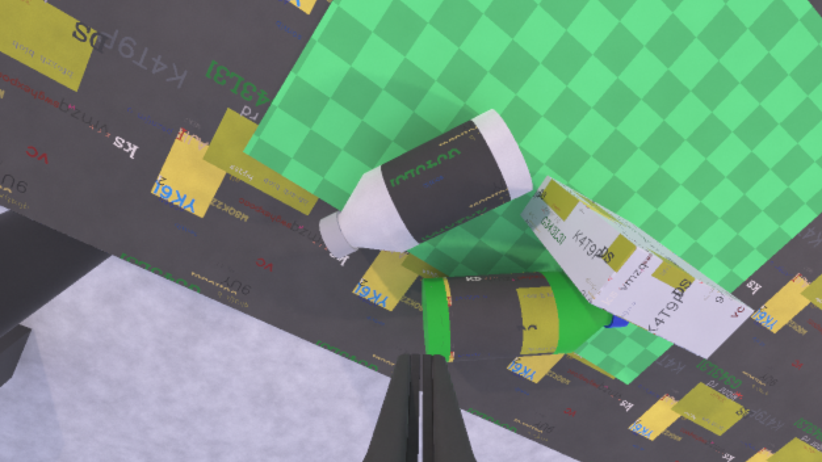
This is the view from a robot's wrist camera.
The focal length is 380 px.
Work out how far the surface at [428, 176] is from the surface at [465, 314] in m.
0.105
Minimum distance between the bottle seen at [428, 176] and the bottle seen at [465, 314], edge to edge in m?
0.036
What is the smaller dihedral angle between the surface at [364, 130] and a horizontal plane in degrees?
0
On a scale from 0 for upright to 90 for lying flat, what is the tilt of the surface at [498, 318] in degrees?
55
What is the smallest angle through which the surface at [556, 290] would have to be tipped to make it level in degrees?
67
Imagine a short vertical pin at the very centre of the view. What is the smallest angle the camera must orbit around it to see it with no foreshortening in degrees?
64
